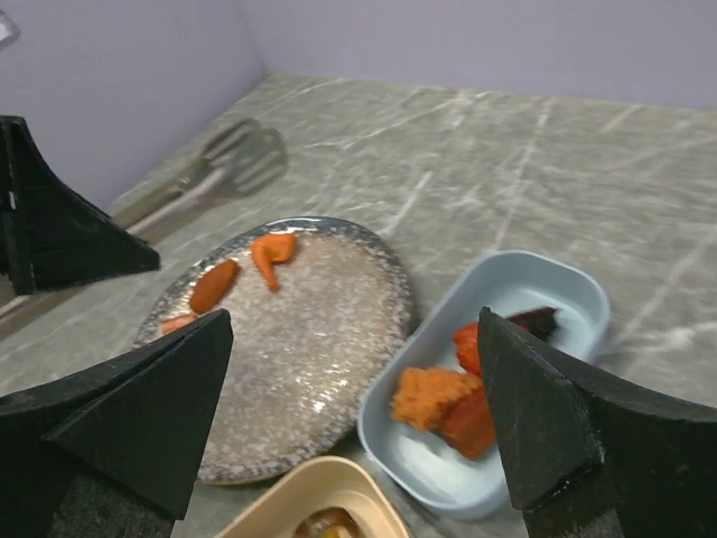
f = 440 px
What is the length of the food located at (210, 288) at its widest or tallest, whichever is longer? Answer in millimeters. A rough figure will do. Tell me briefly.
close to 63 mm
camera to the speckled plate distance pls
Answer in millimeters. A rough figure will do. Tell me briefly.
Close to 381 mm.
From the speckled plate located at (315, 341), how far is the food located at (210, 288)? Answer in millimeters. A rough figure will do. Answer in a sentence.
I get 139 mm.
